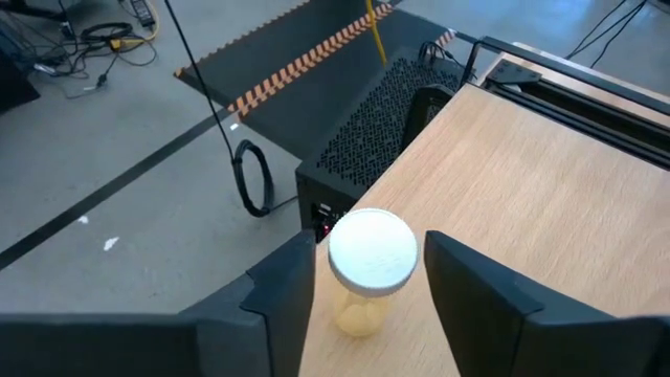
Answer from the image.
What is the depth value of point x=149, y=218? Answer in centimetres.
131.1 cm
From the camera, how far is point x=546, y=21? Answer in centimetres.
233.8 cm
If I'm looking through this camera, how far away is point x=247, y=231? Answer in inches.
50.5 in
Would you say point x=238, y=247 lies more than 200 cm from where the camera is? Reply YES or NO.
NO
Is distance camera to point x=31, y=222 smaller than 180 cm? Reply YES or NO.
YES
